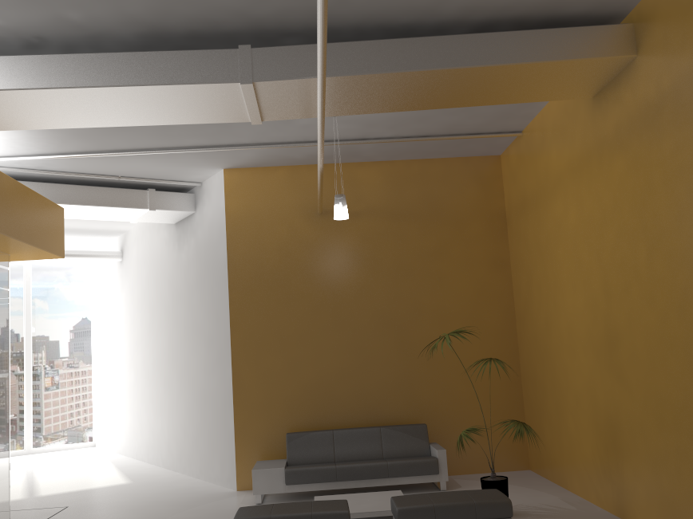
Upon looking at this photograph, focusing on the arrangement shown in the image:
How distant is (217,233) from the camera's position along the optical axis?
406 inches

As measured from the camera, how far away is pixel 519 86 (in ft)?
21.2

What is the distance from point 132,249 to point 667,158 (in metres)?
10.9

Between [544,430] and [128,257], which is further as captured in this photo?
[128,257]

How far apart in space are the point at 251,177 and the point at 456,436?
4.66 m

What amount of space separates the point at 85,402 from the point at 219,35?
12573mm

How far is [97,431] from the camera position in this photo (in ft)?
52.9

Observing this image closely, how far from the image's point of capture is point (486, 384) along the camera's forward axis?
32.6 ft

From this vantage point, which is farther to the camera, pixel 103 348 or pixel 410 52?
pixel 103 348

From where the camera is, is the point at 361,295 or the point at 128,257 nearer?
the point at 361,295

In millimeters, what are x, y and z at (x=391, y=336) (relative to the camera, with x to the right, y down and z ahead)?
(635, 1089, 9951)

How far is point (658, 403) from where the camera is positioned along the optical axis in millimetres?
5966

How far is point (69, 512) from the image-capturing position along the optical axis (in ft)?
29.1

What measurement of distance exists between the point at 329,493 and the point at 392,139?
15.2ft

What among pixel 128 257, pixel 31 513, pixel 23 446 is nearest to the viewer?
pixel 31 513

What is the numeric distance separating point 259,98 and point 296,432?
4.92 metres

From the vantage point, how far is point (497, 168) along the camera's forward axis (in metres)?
10.4

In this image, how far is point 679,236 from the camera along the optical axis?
5482 millimetres

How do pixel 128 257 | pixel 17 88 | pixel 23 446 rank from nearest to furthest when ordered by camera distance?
pixel 17 88, pixel 128 257, pixel 23 446

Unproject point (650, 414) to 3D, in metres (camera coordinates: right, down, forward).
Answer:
(2.63, 1.35, 6.12)

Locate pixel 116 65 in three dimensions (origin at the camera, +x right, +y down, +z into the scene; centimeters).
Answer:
(-188, -159, 580)

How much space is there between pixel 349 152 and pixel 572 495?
5.17m

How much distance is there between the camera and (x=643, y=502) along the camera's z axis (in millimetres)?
6351
